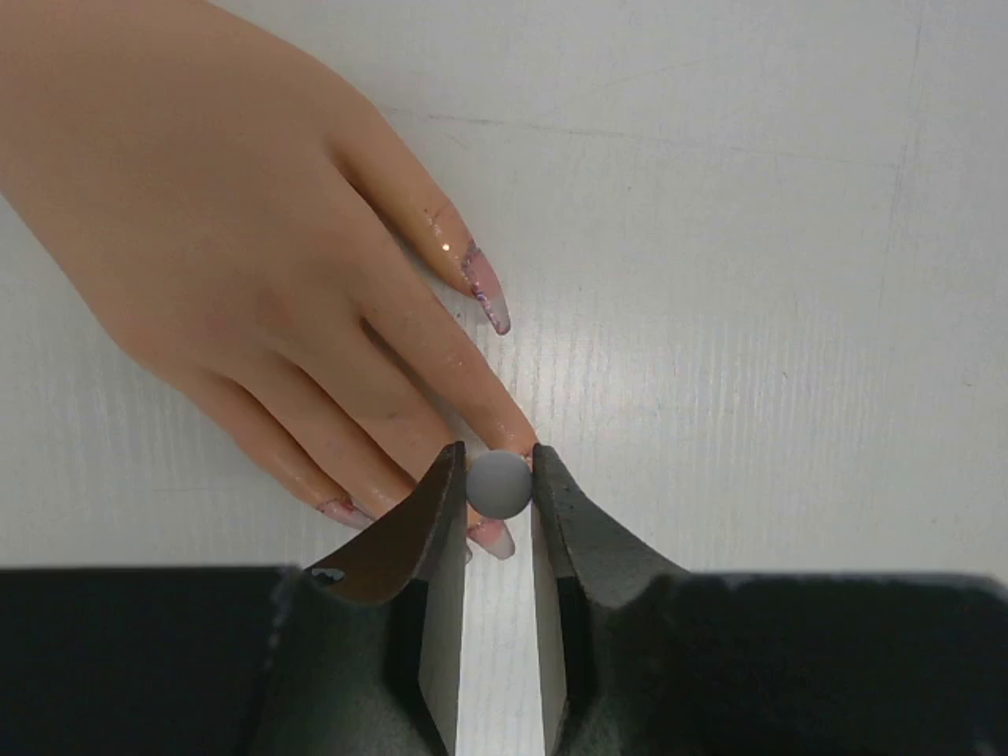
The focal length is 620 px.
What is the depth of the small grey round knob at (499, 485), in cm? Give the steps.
Real size ≈ 1.5 cm
Edge pixels: (499, 451), (499, 518)
Size in the image = 518 - 451 = 67 px
Distance = focal length * real size / size in the image = 620 * 1.5 / 67 = 13.9 cm
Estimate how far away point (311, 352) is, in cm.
15.3
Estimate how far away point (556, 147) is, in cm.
18.6
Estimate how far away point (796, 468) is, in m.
0.222
